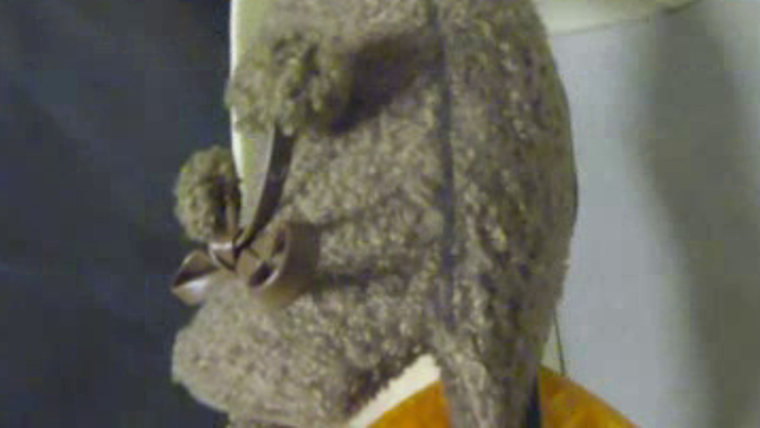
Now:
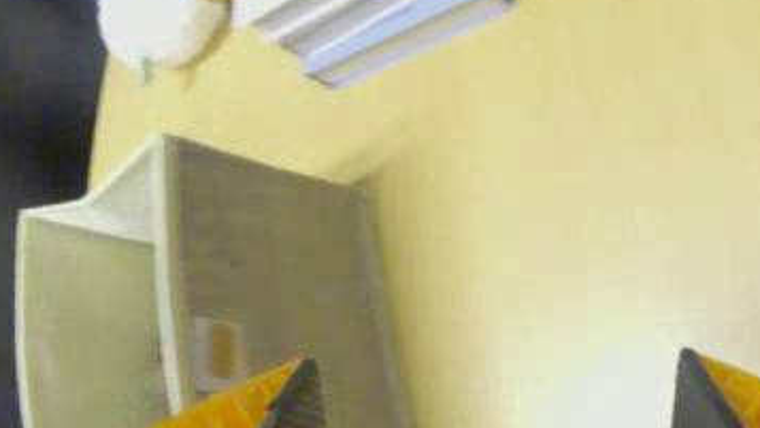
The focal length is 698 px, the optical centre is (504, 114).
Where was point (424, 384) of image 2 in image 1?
out of view
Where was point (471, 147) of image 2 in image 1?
out of view
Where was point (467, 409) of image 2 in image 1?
out of view
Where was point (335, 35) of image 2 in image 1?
out of view
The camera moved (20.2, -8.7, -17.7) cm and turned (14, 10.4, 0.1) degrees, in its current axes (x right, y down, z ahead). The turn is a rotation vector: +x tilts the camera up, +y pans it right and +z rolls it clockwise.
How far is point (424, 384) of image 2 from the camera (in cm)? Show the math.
In image 1: out of view, so can't triangulate
Estimated depth ≈ 39.4 cm
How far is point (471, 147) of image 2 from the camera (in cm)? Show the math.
In image 1: out of view, so can't triangulate
Estimated depth ≈ 44.5 cm
